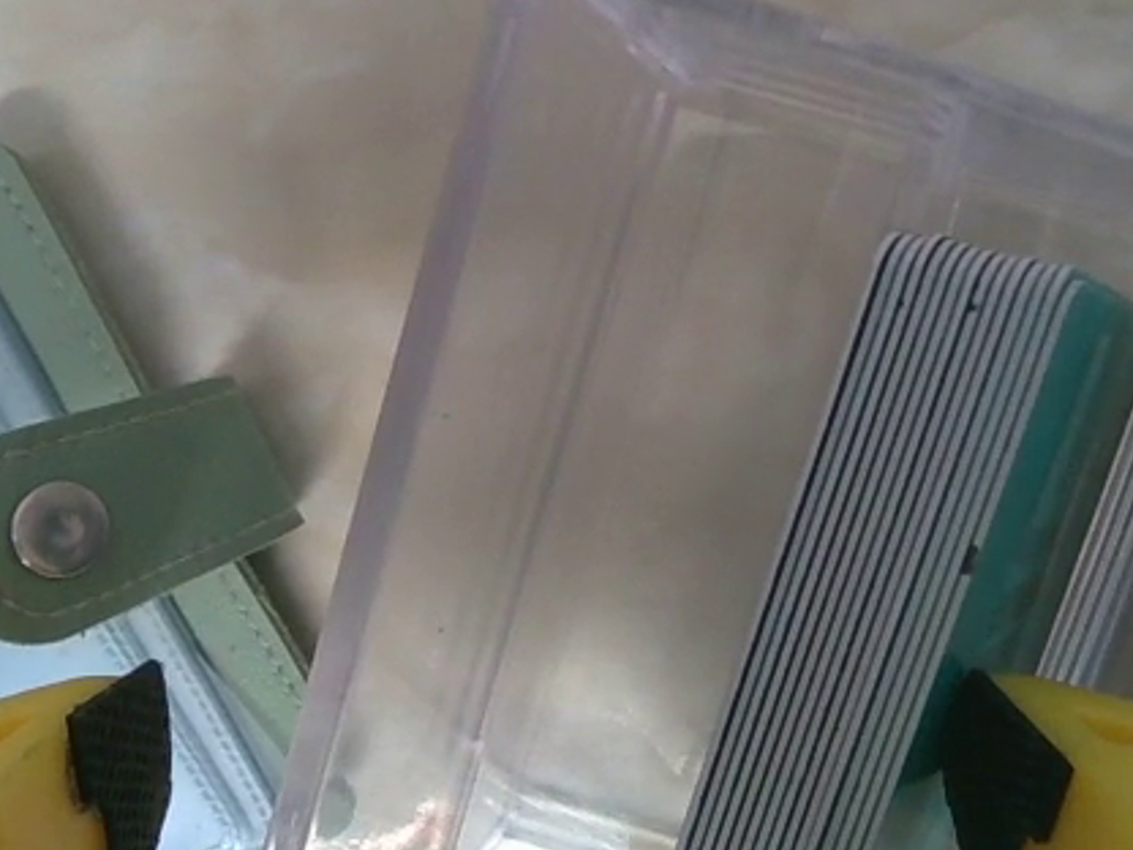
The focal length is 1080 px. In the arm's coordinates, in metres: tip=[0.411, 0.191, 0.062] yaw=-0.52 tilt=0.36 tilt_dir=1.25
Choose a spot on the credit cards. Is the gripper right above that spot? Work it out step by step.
Credit cards: pixel (872, 592)
Where the gripper would land: (578, 549)
Gap right in the picture ≈ 0.026 m
Gap up in the picture ≈ 0.015 m (measured parallel to the ground, though from here the point appears below the landing spot)
Picture right, in the arm's axes = (cos(yaw), sin(yaw)) = (cos(-0.52), sin(-0.52)) = (0.868, -0.497)
Picture up, in the arm's axes = (-sin(yaw), cos(yaw)) = (0.497, 0.868)
Move = gap right × picture right + gap up × picture up = 0.026 × (0.868, -0.497) + 0.015 × (0.497, 0.868) = (0.030, 0.000) m
Target = tip + move = (0.411, 0.191) + (0.030, 0.000) = (0.441, 0.191) m
Distance to move = √(0.030² + 0.000²) = 0.030 m
Lined up (within 0.02 m)? 0.030 ≥ 0.02, so no
